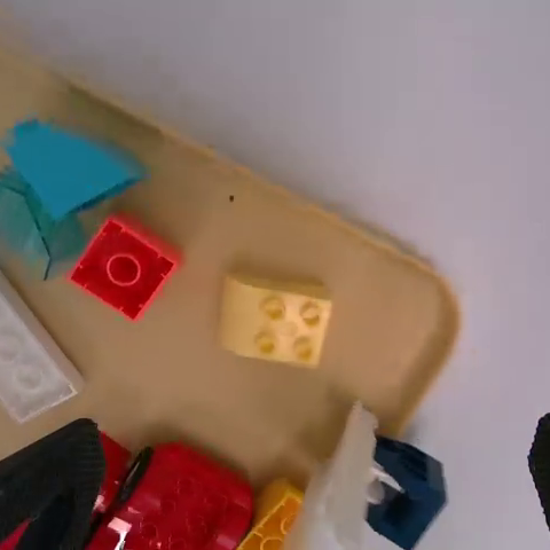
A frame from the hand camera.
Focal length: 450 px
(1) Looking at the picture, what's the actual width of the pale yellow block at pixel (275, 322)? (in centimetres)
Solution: 4.7 centimetres
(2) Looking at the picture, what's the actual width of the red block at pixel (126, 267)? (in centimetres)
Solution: 3.2 centimetres
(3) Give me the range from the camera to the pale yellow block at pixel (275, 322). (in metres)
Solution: 0.198 metres
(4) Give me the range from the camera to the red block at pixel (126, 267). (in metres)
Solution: 0.184 metres
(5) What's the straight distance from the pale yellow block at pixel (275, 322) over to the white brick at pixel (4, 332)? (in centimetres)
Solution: 12.1 centimetres
